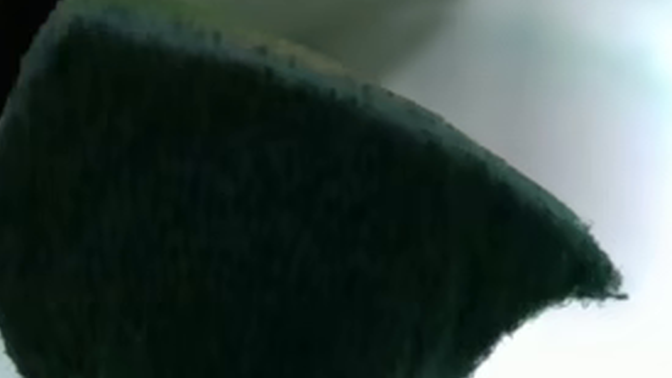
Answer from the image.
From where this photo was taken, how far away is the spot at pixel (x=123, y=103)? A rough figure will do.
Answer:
~8 cm
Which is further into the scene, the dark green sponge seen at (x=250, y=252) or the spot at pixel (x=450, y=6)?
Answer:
the spot at pixel (x=450, y=6)
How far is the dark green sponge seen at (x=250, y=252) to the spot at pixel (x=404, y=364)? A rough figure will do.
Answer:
~2 cm
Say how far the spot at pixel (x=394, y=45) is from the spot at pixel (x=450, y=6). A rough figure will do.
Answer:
~1 cm
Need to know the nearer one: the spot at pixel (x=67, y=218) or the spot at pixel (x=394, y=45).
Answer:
the spot at pixel (x=67, y=218)
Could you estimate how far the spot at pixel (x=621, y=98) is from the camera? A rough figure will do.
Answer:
~14 cm
